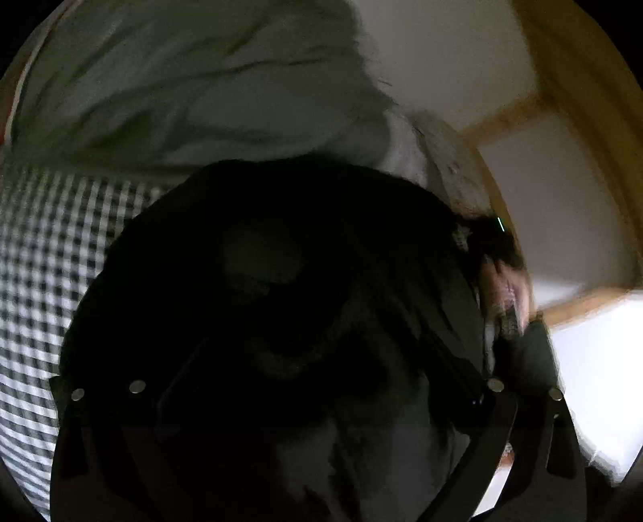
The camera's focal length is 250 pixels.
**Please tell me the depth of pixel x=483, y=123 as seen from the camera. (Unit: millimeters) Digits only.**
1048

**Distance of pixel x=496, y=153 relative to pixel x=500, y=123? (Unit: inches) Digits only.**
8.4

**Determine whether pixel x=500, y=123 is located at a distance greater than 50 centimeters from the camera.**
Yes.

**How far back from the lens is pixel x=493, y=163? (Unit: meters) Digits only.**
1.030

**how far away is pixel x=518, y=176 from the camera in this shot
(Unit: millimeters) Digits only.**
939

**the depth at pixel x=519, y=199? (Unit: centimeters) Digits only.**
94.2

